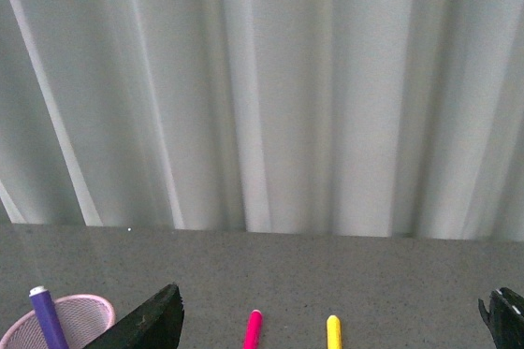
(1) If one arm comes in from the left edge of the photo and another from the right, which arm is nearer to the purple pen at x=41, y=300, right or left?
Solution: left
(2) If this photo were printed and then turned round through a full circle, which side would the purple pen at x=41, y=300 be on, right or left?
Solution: left
